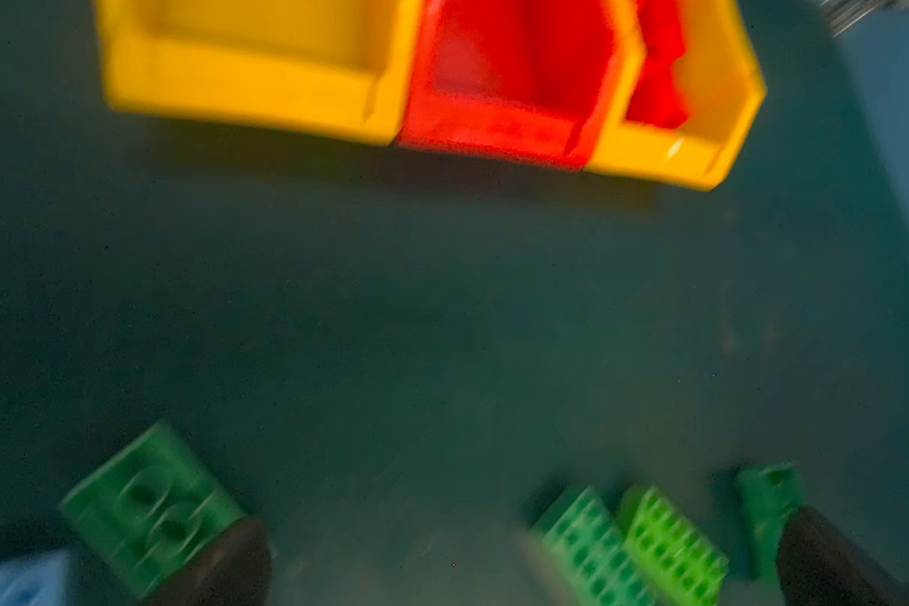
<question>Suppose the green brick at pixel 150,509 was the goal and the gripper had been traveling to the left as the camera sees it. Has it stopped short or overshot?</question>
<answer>stopped short</answer>
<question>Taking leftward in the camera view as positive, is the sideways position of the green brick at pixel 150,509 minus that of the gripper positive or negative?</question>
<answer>positive</answer>
